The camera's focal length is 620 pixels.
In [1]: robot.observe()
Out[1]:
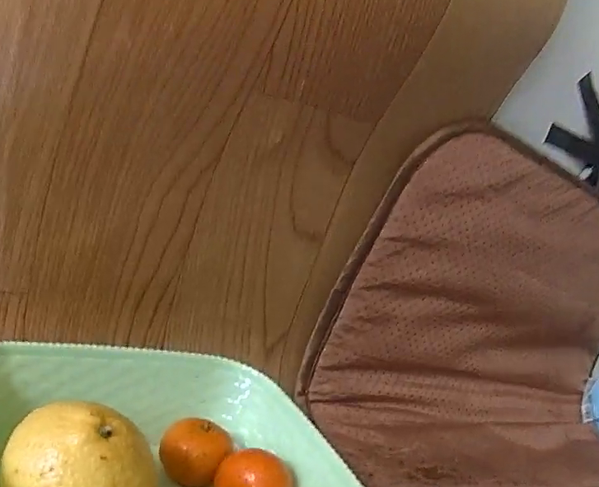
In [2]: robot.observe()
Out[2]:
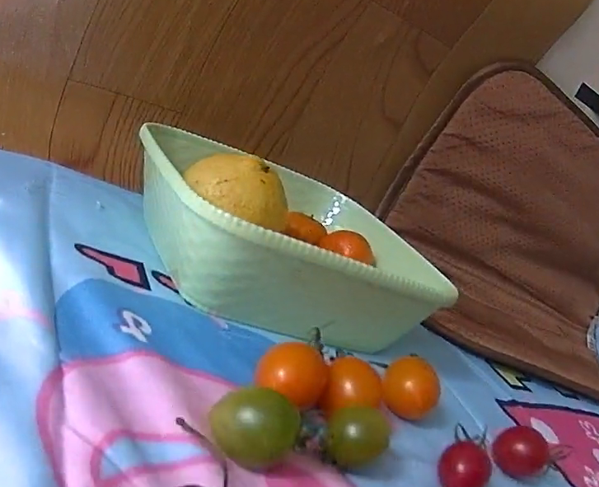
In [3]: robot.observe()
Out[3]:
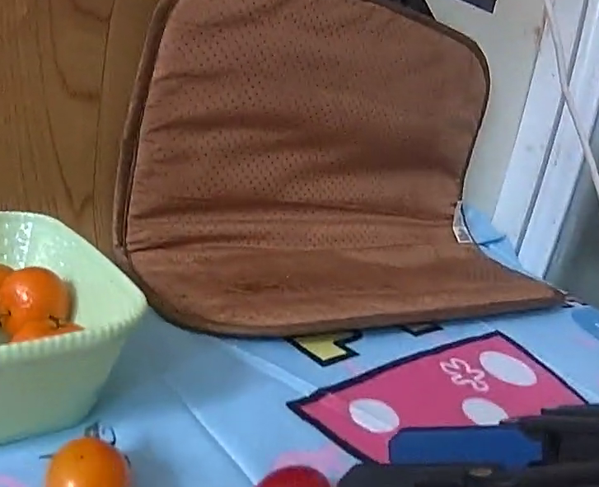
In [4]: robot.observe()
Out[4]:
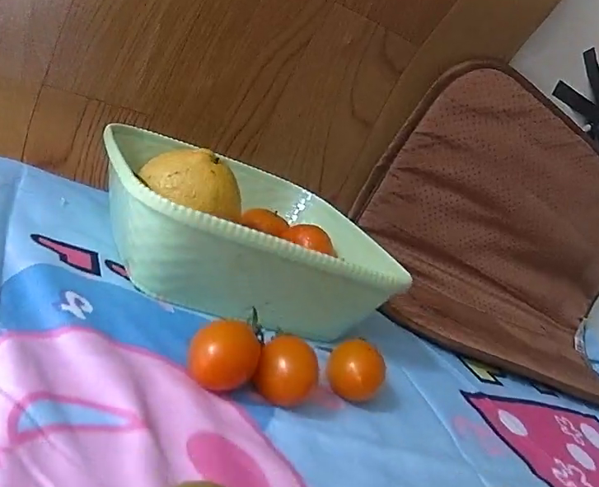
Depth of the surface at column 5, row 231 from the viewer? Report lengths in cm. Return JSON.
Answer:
{"value_cm": 28.6}
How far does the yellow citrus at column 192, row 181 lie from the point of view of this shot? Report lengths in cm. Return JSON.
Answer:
{"value_cm": 34.1}
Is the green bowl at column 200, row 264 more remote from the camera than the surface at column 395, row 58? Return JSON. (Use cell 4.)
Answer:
{"value": false}
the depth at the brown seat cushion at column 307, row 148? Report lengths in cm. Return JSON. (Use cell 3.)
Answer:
{"value_cm": 50.2}
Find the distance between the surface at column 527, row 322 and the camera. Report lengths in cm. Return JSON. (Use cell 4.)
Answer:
{"value_cm": 64.4}
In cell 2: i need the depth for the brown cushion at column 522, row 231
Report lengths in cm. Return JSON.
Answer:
{"value_cm": 60.2}
